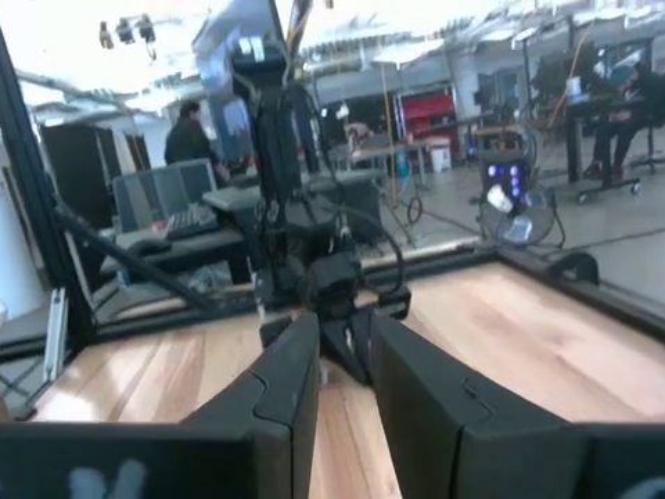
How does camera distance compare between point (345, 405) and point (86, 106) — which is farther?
point (86, 106)

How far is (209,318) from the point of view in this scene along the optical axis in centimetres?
75.3

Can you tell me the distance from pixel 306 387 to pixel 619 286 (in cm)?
305.7

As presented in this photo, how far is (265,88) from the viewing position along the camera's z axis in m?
0.596

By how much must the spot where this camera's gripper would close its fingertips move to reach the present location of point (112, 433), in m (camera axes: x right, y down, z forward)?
(-0.021, -0.004, -0.075)

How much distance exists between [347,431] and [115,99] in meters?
4.612

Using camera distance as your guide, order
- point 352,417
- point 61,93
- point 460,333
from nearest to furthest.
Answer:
point 352,417, point 460,333, point 61,93

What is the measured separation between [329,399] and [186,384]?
0.647 ft

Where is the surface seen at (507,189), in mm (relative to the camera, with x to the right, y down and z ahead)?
(1420, -491, 3771)

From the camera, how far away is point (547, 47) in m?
4.286

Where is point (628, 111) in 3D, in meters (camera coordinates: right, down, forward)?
(2.660, -1.245, 4.229)

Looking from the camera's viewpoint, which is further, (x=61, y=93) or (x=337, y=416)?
(x=61, y=93)

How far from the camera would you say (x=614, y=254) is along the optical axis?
3127 millimetres

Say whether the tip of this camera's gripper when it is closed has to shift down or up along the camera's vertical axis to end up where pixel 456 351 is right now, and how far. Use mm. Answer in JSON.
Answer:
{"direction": "down", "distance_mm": 98}

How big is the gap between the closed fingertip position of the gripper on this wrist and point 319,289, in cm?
39.2

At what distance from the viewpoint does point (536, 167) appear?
4.311 metres

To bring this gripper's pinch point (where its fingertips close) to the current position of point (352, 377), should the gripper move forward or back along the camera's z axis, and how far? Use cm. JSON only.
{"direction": "forward", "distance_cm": 39.4}

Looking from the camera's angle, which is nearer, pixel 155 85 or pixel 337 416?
pixel 337 416

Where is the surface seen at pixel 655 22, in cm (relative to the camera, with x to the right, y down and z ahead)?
(280.6, -197.2, 410.0)

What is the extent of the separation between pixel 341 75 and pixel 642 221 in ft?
9.267

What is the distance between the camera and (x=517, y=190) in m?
3.715

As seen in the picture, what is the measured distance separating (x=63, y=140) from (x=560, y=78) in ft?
14.378

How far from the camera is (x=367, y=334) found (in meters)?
0.514

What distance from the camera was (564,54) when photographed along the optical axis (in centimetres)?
426.5

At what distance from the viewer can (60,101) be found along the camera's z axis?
4.063m

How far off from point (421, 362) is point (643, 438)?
0.044 metres

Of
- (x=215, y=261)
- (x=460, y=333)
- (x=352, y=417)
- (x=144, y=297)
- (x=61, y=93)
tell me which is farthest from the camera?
(x=61, y=93)
